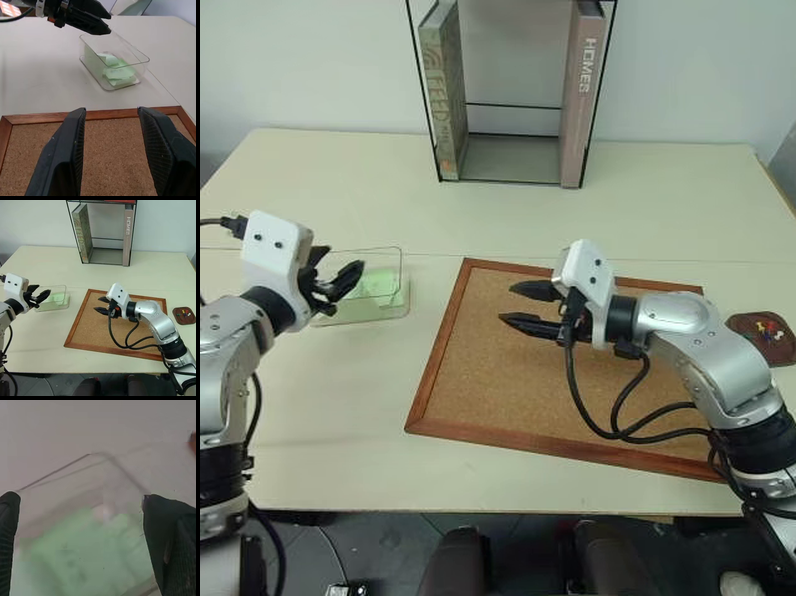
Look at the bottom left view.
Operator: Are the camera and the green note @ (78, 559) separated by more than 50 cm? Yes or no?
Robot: no
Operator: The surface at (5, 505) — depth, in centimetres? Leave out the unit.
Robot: 8.4
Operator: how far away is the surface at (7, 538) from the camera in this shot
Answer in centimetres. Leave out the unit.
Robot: 7.9
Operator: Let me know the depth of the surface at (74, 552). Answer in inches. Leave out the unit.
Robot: 8.3
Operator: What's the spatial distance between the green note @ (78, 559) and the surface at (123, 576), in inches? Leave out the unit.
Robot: 1.3
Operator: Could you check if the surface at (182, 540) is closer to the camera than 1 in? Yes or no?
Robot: no
